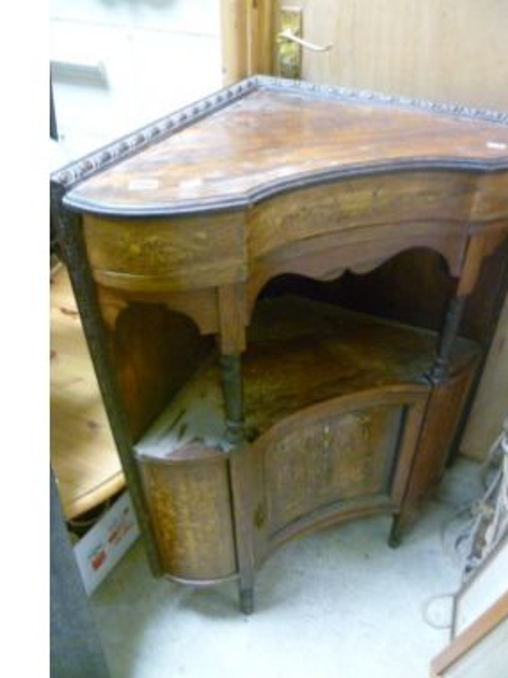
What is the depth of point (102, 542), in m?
1.394
